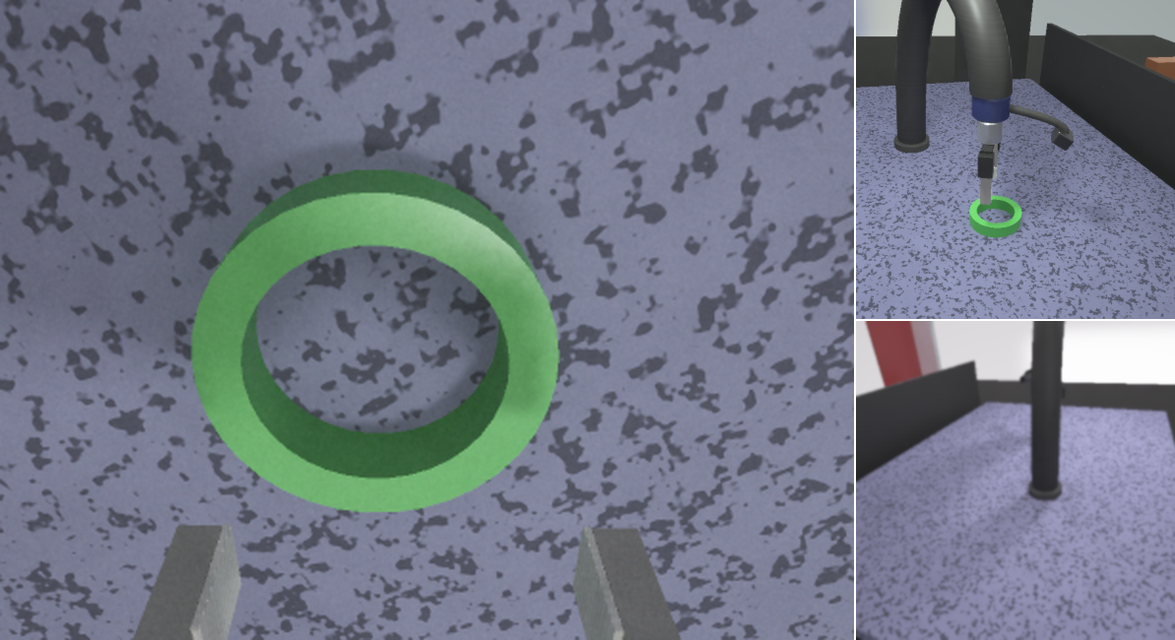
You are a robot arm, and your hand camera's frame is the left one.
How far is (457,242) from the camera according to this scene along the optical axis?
0.178 meters

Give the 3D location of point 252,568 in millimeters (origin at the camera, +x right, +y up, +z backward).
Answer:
(-67, -95, -258)

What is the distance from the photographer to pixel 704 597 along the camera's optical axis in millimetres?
272

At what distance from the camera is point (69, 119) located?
18.4 centimetres

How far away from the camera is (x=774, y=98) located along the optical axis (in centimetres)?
19.0

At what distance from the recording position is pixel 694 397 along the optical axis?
23.1 centimetres

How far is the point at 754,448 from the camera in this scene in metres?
0.241

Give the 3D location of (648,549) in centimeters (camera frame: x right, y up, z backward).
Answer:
(8.3, -8.6, -26.0)

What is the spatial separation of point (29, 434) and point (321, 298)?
4.50 inches

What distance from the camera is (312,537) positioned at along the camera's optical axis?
0.827ft

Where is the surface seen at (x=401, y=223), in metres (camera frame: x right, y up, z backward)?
(-0.006, 0.024, -0.176)

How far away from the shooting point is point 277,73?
18.2 centimetres

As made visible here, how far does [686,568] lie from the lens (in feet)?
0.869

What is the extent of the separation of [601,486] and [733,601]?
83 millimetres
